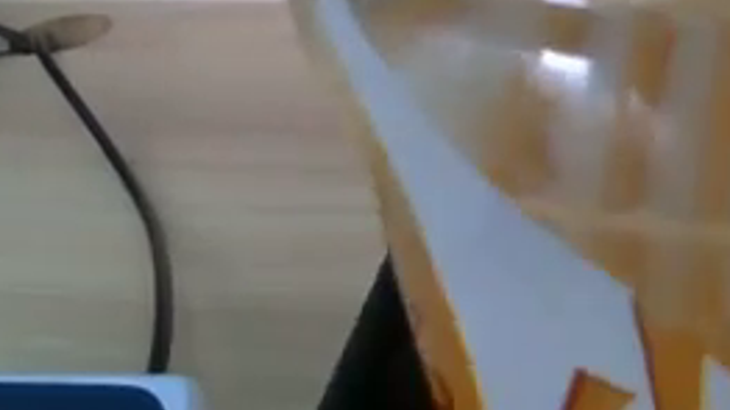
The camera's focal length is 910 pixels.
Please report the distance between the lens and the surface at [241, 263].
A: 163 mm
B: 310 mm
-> B: 310 mm
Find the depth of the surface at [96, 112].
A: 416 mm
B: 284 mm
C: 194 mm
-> A: 416 mm
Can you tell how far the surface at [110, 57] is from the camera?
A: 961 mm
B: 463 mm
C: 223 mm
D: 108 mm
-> B: 463 mm
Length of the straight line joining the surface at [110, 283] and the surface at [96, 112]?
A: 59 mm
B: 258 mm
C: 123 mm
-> C: 123 mm
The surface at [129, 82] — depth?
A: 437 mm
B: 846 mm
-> A: 437 mm
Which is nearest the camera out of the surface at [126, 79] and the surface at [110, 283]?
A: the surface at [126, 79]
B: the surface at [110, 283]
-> B: the surface at [110, 283]
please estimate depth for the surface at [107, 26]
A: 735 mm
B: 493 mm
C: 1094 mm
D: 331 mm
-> B: 493 mm
